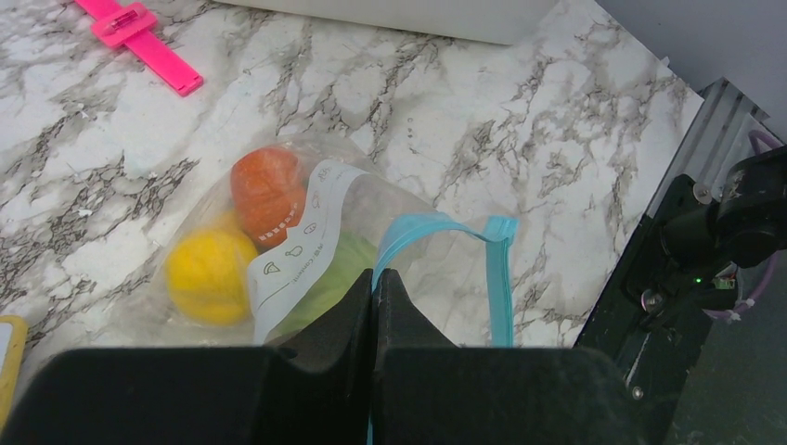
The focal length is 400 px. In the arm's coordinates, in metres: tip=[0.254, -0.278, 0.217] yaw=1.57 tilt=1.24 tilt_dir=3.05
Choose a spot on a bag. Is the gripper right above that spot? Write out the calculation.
Bag: at (247, 246)
Where the gripper would land: (320, 329)
Gap right in the picture ≈ -0.058 m
Gap up in the picture ≈ 0.044 m
Picture right, in the arm's axes = (cos(yaw), sin(yaw)) = (cos(1.57), sin(1.57)) = (0.001, 1.000)
Picture up, in the arm's axes = (-sin(yaw), cos(yaw)) = (-1.000, 0.001)
Move = gap right * picture right + gap up * picture up = -0.058 * (0.001, 1.000) + 0.044 * (-1.000, 0.001) = (-0.044, -0.058) m
Goal = tip + move = (0.254, -0.278) + (-0.044, -0.058) = (0.210, -0.336) m
Length of the move = sqrt((-0.044)^2 + (-0.058)^2) = 0.073 m
Lined up (within 0.02 m)? 0.073 >= 0.02, so no
